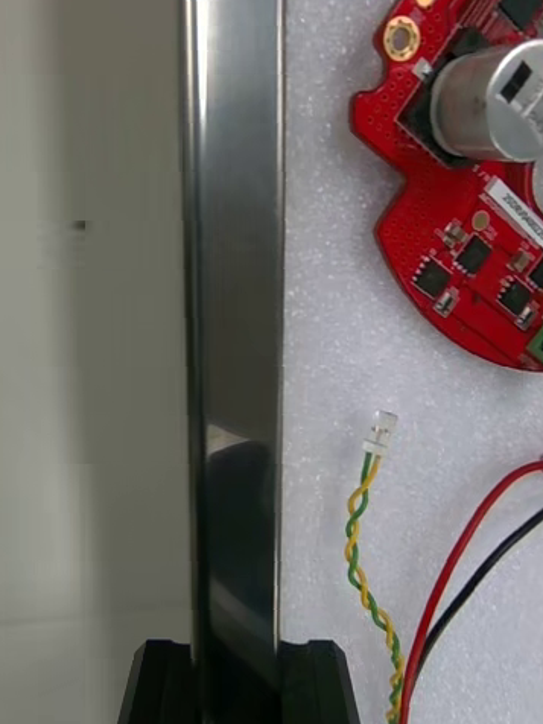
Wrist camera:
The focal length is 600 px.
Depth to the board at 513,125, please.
12 cm

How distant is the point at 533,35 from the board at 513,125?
3 cm

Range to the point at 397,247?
14 cm

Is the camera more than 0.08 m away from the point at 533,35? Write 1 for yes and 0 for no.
1

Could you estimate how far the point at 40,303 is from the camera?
12 cm

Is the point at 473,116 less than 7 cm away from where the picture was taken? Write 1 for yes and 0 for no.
0

